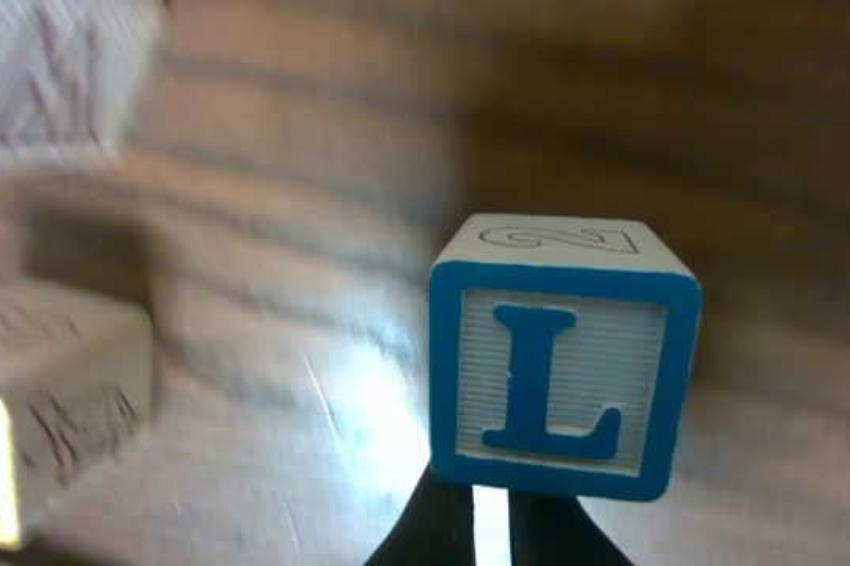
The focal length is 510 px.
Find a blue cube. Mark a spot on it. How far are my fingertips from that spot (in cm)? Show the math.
Where the fingertips would meet: pixel (474, 468), depth ≈ 9.5 cm
Blue cube: pixel (565, 293), depth ≈ 5.8 cm
Forward = object depth − fingertip depth = 5.8 − 9.5 = -3.7 cm
Right of the fingertips ≈ 1.0 cm
Down from the fingertips ≈ -3.3 cm
Total distance = √(forward² + right² + down²) = √((-3.7)² + 1.0² + (-3.3)²) = 5.1 cm
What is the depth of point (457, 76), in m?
0.080
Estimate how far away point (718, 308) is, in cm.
8.6
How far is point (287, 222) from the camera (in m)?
0.091
